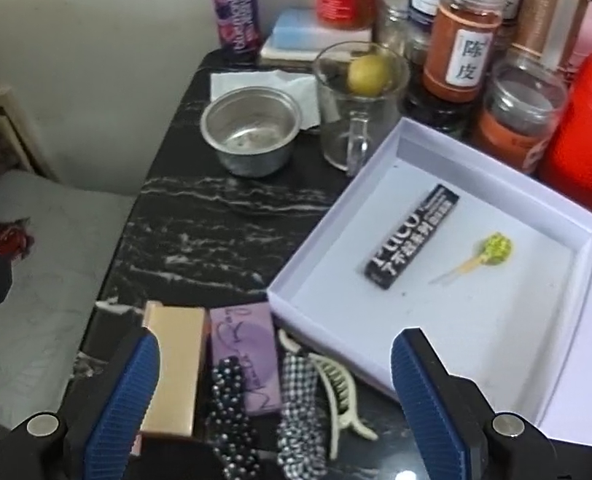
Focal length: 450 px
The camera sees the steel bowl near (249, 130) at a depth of 48.0 cm.
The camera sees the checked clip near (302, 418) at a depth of 30.3 cm.
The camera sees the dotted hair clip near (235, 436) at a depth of 29.6 cm.
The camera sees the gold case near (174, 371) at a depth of 31.2 cm.
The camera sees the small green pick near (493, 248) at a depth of 37.3 cm.
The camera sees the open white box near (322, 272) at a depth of 39.0 cm.
